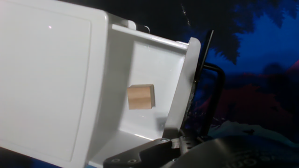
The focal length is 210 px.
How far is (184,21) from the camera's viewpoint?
1.219 feet

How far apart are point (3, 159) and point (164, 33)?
18.94 inches

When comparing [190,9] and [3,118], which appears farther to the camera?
[190,9]

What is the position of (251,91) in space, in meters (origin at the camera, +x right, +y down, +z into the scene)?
(0.175, 0.011, 0.372)

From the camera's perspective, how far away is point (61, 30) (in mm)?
211

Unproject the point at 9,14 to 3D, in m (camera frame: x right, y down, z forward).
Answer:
(-0.147, -0.073, 0.217)

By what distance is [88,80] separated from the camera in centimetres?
21.8

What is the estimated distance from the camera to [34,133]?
0.242 m

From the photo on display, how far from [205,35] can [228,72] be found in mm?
77

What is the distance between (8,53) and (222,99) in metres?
0.327

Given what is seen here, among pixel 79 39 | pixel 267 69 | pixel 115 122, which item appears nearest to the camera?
pixel 79 39

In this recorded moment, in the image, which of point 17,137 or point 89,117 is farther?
point 17,137

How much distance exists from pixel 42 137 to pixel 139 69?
0.149 meters

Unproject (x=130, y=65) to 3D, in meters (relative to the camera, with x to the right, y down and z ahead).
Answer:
(-0.032, -0.028, 0.304)

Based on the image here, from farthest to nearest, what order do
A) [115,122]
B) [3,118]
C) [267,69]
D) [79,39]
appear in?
1. [267,69]
2. [115,122]
3. [3,118]
4. [79,39]

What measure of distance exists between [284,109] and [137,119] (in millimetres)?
256

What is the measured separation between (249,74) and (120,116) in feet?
0.763

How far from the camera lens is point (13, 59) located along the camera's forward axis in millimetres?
228

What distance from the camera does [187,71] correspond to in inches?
7.28

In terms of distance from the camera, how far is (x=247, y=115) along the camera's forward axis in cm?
38.2

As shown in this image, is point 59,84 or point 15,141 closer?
point 59,84

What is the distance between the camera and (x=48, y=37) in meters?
0.216

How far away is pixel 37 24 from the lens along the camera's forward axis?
0.703 feet
